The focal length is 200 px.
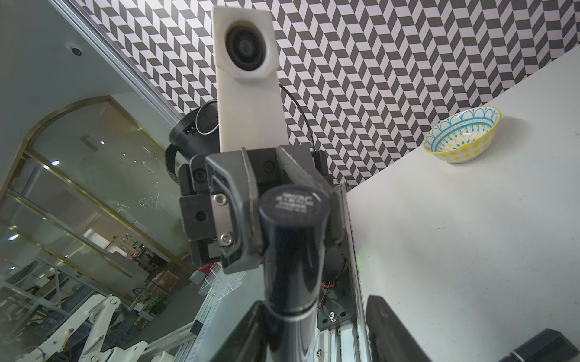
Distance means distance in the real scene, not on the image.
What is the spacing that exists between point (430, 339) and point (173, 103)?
71.3cm

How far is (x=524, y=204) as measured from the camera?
26.5cm

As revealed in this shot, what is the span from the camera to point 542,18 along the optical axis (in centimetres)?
41.7

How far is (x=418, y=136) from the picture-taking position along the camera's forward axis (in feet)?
1.772

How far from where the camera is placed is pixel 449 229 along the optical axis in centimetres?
30.7

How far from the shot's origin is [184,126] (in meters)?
0.199

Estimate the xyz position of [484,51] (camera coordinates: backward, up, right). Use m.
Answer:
(-0.447, 0.288, 0.393)

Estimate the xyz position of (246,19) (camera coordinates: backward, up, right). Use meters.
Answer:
(-0.120, 0.095, -0.035)

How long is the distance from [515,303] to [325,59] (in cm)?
50.2

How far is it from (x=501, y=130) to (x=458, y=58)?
188 mm

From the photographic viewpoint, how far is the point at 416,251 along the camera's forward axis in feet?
1.033

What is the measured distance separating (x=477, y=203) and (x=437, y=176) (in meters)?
0.104

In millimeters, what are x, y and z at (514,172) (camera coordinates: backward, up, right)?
(-306, 25, 314)

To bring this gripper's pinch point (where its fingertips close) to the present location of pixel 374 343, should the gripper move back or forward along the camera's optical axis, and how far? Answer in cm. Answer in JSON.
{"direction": "back", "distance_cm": 1.8}

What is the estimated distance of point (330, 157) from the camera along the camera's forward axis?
0.589 meters

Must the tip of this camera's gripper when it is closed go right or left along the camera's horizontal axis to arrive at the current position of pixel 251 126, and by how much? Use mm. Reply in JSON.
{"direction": "left", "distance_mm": 35}

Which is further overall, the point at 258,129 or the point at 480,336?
the point at 480,336

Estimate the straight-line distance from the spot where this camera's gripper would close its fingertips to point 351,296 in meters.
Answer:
0.261

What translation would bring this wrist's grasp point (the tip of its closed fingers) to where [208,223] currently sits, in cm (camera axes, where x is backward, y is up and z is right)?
(-4.2, 2.9, -6.7)

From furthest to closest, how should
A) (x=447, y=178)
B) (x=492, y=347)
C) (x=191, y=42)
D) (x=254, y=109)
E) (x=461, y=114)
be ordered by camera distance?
1. (x=191, y=42)
2. (x=461, y=114)
3. (x=447, y=178)
4. (x=492, y=347)
5. (x=254, y=109)

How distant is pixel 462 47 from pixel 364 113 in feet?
0.771

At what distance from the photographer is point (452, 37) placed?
439 mm

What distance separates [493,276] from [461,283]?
33mm

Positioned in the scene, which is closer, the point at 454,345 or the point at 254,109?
the point at 254,109

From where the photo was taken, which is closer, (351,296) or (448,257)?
(448,257)

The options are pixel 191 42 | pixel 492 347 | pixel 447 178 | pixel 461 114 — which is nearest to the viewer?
pixel 492 347

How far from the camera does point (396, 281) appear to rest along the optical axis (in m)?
0.301
